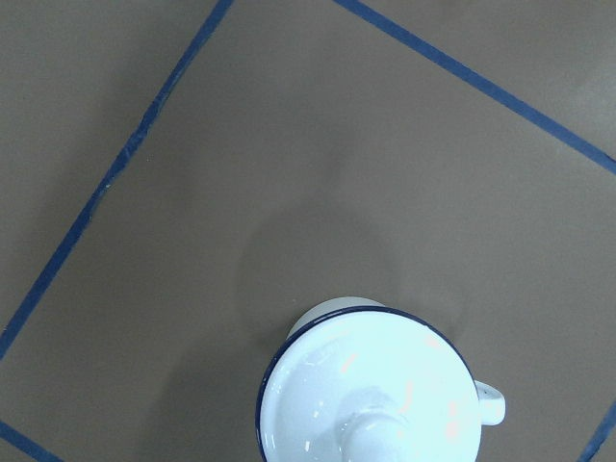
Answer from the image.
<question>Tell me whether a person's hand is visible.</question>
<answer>No hand is visible</answer>
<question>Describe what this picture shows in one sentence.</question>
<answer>A glossy white round object with a dark rim and a small white piece sticking out at its side is on a greyish-brown surface marked with blue lines.</answer>
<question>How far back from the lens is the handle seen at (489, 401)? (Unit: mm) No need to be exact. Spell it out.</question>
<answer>two hundred fifty-seven millimetres</answer>
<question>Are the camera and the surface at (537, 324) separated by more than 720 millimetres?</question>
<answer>no</answer>
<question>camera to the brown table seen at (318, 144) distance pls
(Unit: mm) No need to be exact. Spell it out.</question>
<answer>three hundred twenty-three millimetres</answer>
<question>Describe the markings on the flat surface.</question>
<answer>Dark blue lines</answer>
